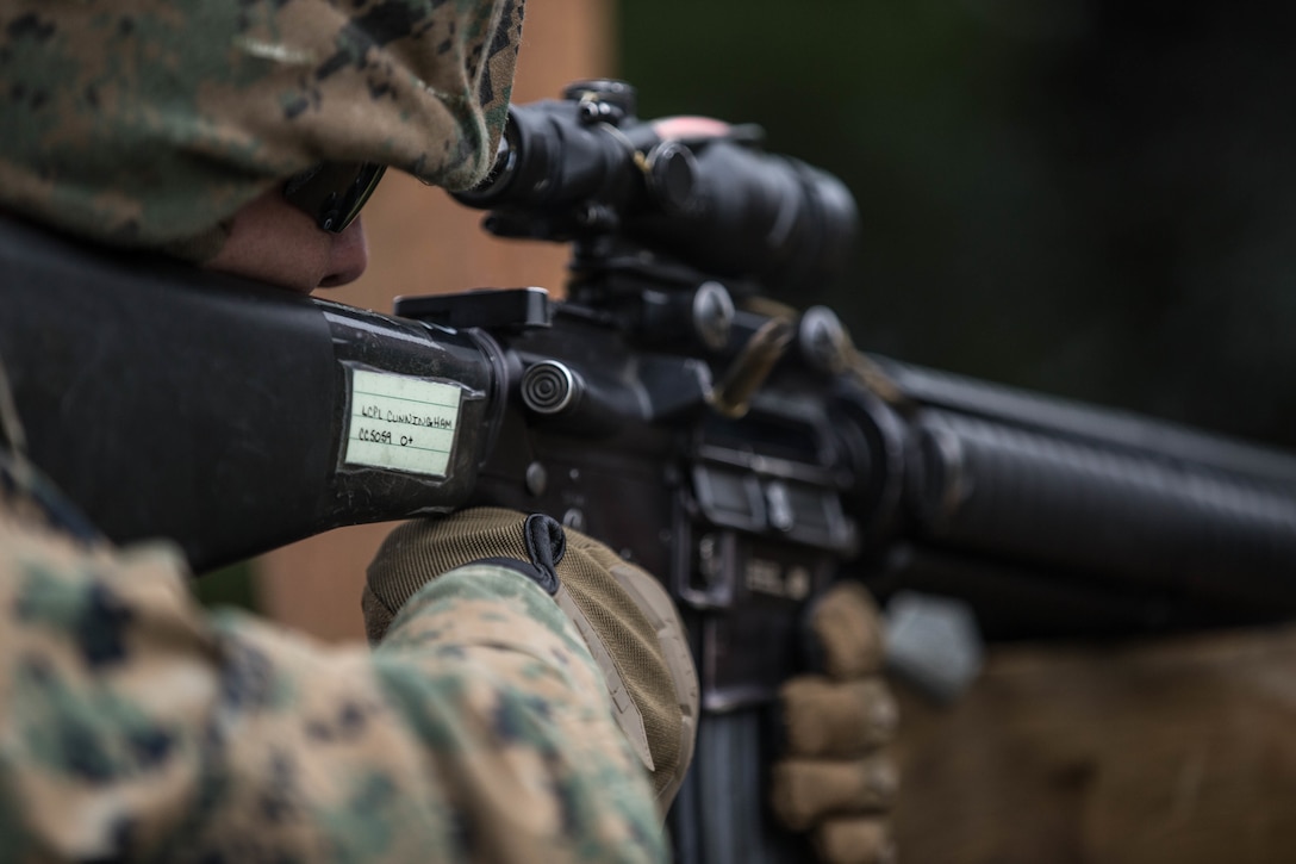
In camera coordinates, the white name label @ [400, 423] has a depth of 60.8cm.
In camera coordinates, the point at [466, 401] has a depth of 63.7cm.
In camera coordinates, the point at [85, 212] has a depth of 50.8cm.
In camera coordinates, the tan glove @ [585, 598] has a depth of 63.9cm.
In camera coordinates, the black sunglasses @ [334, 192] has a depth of 59.6cm.
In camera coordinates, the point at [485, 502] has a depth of 66.2cm.
